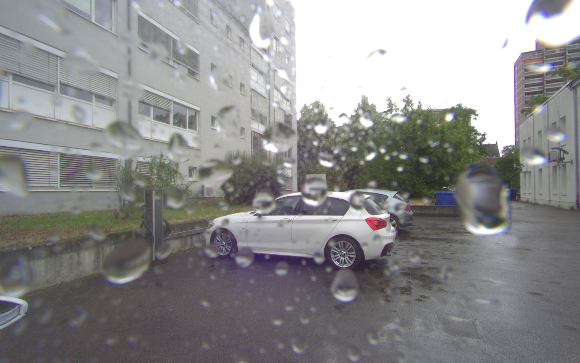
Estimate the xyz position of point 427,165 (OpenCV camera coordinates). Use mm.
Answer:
(10187, -1512, 22033)

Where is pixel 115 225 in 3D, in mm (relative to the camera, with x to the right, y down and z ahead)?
(-3856, 812, 6543)

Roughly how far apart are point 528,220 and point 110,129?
64.0 ft

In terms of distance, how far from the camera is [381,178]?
23.2 m

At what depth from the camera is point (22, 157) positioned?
8.89 meters

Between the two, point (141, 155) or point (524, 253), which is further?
point (141, 155)

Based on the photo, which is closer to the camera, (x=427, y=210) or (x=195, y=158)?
(x=427, y=210)

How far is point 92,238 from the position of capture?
16.9 ft

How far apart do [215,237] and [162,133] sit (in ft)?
31.1

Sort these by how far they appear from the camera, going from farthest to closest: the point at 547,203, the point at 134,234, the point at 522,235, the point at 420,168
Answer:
the point at 547,203 → the point at 420,168 → the point at 522,235 → the point at 134,234

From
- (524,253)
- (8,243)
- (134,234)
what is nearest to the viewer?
(8,243)

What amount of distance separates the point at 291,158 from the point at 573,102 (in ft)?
73.1

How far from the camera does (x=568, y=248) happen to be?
24.9ft

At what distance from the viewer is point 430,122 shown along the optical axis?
2270 centimetres

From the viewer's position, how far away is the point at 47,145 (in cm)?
944

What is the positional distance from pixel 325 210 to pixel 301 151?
1340 inches

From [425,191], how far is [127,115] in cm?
1960

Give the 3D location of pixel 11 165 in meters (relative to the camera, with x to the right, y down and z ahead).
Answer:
(-8.08, -0.60, 8.61)

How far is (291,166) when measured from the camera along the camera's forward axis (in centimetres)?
3048

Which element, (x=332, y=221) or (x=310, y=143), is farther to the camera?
(x=310, y=143)

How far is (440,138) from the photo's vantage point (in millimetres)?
21054

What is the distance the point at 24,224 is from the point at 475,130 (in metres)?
54.5

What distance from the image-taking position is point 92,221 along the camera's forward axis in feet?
23.2
